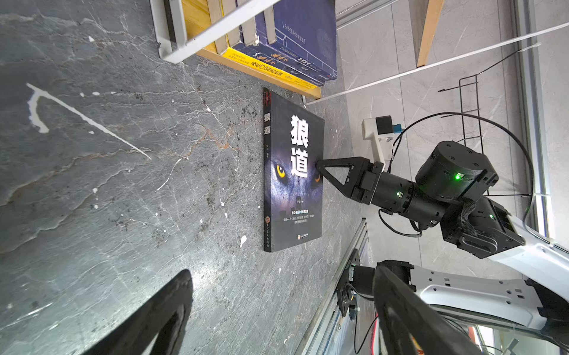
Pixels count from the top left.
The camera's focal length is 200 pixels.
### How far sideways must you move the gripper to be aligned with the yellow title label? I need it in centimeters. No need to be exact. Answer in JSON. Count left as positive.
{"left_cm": 5}

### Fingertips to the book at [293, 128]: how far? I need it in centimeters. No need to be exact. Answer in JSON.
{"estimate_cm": 25}

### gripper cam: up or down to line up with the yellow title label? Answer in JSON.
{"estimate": "up"}

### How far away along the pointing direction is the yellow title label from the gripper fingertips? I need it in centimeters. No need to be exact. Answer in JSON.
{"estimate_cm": 14}

